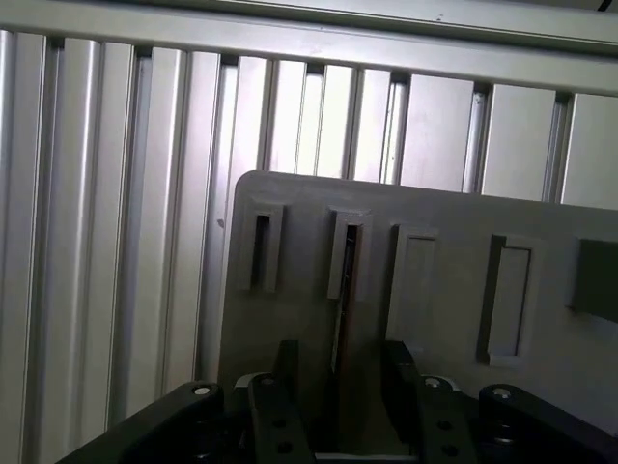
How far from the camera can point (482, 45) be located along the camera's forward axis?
17.9 cm

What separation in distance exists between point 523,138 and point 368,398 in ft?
0.465

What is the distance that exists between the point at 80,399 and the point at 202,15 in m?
0.191

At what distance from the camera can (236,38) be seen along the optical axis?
0.567 feet

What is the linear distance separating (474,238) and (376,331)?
6.1 cm

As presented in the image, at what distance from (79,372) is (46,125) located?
0.386 feet

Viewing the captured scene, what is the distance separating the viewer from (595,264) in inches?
6.46

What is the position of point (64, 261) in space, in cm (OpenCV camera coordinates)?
(-11.6, 1.2, 17.8)

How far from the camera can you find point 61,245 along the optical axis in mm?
178

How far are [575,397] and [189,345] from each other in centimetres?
18.5

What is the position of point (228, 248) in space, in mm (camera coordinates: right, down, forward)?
(-38, 6, 180)

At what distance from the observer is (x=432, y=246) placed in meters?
0.166

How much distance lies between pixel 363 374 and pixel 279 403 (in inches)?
3.43

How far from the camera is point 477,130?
0.591 feet

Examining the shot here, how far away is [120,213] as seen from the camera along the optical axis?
0.580 ft

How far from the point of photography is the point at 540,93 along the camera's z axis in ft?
0.582

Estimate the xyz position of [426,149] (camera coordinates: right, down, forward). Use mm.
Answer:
(55, -41, 178)

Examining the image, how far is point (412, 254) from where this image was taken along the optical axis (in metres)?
0.166
